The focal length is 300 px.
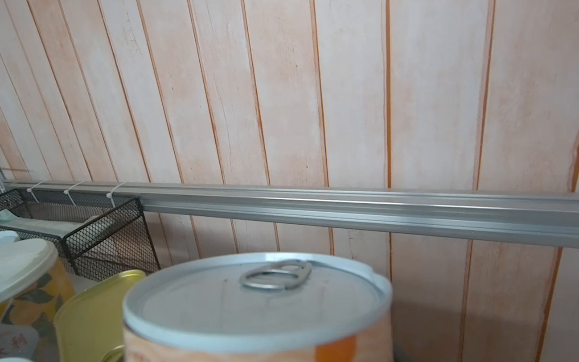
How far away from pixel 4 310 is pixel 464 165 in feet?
1.208

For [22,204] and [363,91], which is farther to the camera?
[22,204]

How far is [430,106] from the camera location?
28.7 centimetres

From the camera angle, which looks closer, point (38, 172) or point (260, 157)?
point (260, 157)

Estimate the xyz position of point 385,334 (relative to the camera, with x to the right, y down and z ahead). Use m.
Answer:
(0.020, 0.031, 0.067)

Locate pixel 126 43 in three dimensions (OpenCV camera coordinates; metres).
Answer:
(-0.217, -0.170, 0.377)

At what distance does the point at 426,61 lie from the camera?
27.6cm

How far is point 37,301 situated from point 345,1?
0.328 metres

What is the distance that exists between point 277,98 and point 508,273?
0.939 feet

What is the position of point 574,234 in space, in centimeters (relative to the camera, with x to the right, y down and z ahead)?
(21.2, 3.8, 24.8)

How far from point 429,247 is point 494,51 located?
0.593 feet

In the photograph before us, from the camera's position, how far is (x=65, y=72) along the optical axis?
1.407 ft

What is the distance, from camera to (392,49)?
0.282 meters

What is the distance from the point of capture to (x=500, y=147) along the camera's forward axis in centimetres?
28.0

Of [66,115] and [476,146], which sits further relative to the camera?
[66,115]

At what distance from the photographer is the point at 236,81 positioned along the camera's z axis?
1.132ft

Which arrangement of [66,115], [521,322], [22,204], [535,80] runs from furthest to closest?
1. [22,204]
2. [66,115]
3. [521,322]
4. [535,80]

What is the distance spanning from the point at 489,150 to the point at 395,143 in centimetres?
7.7

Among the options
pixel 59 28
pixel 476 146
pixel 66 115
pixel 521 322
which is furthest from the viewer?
pixel 66 115

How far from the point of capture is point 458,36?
263 mm

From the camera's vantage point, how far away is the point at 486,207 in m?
0.263

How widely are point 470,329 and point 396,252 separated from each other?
0.111 meters

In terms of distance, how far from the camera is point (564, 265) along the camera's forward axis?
0.296m
